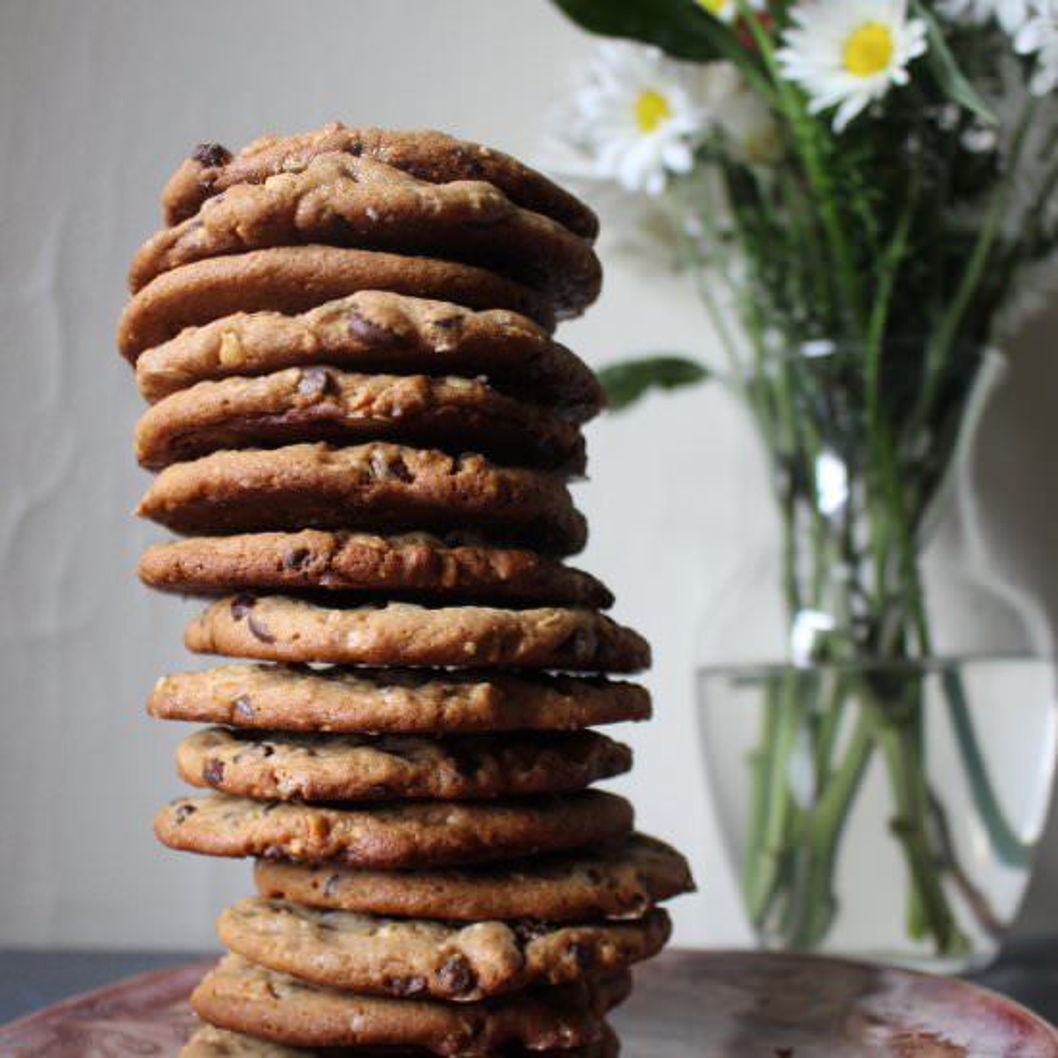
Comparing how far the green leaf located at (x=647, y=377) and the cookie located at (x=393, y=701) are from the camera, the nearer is the cookie.
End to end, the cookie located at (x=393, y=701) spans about 9.0cm.
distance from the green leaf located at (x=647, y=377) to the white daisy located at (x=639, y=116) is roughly 6.6cm
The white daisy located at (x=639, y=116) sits 54.4cm from the camera.
